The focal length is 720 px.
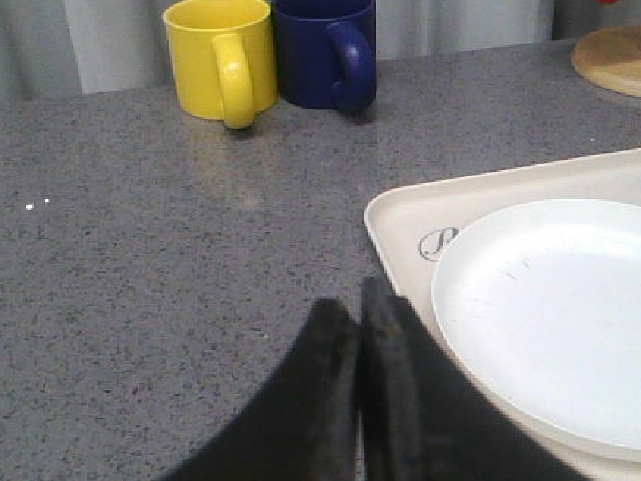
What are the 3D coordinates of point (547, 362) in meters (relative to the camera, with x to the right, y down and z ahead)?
(0.114, 0.061, 0.362)

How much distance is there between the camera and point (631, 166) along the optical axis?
50.0 cm

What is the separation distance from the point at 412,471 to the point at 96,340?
351 millimetres

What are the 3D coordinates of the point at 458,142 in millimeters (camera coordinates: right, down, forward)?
(107, -76, 551)

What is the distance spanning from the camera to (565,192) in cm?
48.3

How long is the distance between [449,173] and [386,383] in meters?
0.435

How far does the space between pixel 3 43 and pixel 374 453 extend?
0.647 metres

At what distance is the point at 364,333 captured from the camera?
11.5 centimetres

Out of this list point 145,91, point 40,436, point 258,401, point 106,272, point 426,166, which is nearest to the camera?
point 258,401

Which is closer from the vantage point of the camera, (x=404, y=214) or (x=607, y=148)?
(x=404, y=214)

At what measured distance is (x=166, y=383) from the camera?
1.229ft

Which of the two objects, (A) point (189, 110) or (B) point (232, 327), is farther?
(A) point (189, 110)

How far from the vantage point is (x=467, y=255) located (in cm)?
42.0

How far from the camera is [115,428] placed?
355 mm

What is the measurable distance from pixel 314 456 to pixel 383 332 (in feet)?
0.109

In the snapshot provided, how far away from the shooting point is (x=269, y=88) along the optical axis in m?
0.608

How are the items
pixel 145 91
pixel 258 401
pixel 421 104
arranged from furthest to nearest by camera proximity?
1. pixel 145 91
2. pixel 421 104
3. pixel 258 401

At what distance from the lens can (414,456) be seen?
0.077 m

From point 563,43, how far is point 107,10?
433mm

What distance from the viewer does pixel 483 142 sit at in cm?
54.9

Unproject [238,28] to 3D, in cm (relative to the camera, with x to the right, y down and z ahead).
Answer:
(-6.4, -16.6, 55.7)

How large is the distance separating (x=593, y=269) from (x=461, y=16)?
355 mm
